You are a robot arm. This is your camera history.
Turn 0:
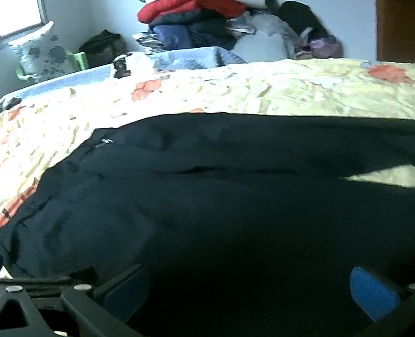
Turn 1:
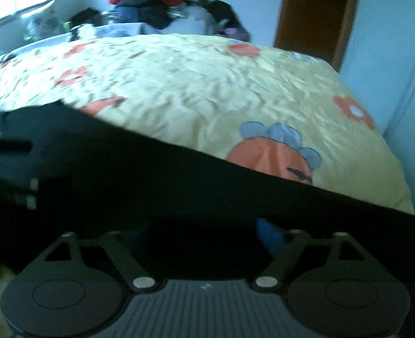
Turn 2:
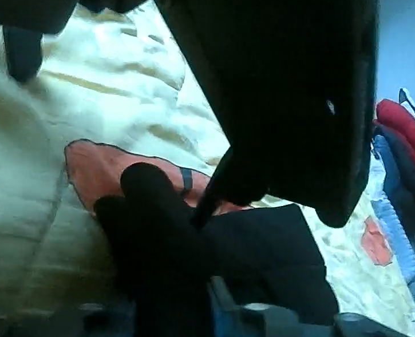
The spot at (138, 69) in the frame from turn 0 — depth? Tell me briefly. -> Its depth is about 42.3 inches.
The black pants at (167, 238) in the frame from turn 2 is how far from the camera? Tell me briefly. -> About 6.6 inches.
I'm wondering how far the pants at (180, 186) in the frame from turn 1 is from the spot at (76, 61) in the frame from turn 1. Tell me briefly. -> Around 21.8 inches.
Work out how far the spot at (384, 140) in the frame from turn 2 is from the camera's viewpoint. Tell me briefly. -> Depth: 74.1 inches.
